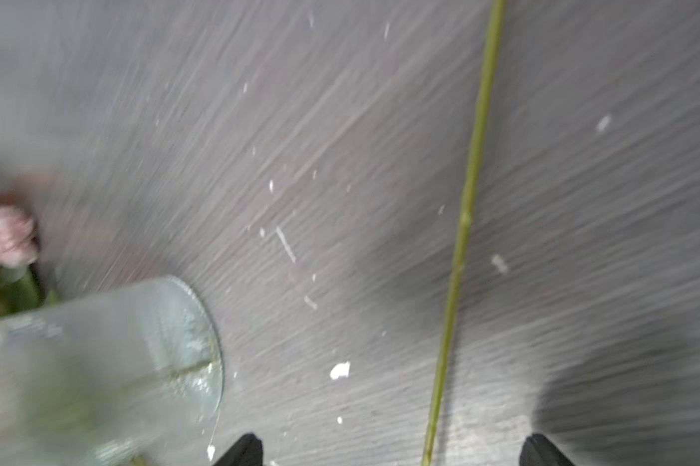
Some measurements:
<question>how far forward must the claw go to be level with the green stem seen at (490, 59)
(in centimeters) Leave out the unit.</question>
<answer>4.5</answer>
<question>sideways + vertical offset from gripper axis to the green stem seen at (490, 59)
(in centimeters) Leave out the unit. Use signs: + is left and down.</question>
<answer>[-2.7, -9.2]</answer>
